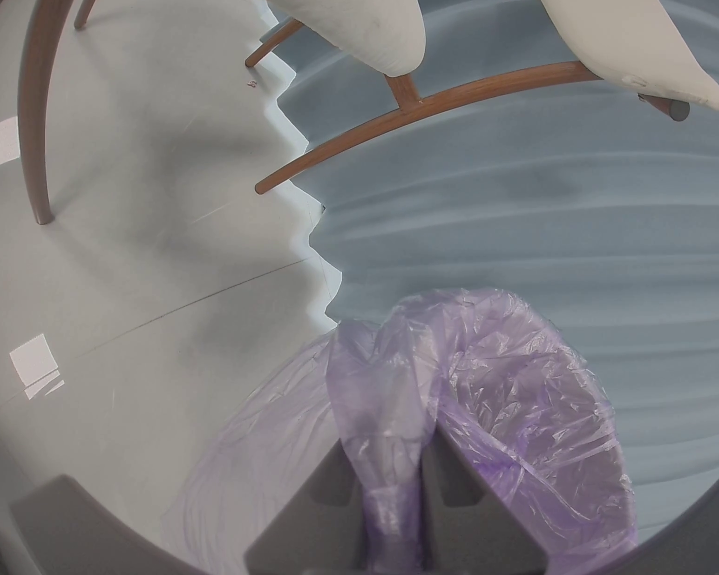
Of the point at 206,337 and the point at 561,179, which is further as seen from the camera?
the point at 206,337

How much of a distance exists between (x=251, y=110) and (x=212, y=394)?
2.043ft

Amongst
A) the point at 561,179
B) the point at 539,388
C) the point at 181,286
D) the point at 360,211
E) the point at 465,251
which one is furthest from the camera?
the point at 360,211

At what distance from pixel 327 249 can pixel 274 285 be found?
0.499 ft

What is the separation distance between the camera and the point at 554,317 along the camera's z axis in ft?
1.147

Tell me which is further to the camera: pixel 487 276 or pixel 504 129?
pixel 487 276

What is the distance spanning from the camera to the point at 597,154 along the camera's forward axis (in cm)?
26.9

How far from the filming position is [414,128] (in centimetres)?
36.6

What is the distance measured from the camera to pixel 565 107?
237 millimetres

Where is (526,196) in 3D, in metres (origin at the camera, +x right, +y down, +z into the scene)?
(0.272, -0.154, 0.327)

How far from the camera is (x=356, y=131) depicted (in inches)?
13.11

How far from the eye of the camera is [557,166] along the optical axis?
12.37 inches

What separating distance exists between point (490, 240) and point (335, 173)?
0.358m

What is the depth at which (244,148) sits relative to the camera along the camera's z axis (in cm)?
47.4

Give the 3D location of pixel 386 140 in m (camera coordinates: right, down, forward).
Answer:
(0.044, -0.271, 0.404)

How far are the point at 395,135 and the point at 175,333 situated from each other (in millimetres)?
521

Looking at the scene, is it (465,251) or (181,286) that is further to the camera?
(465,251)

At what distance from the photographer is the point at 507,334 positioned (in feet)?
0.440

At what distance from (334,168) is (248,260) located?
270mm

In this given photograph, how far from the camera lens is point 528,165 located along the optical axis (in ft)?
1.158

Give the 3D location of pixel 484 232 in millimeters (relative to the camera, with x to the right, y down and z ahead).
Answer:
(223, -100, 393)

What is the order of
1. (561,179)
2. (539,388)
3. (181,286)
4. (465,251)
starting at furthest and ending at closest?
(465,251) > (181,286) > (561,179) > (539,388)

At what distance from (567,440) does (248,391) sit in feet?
1.774
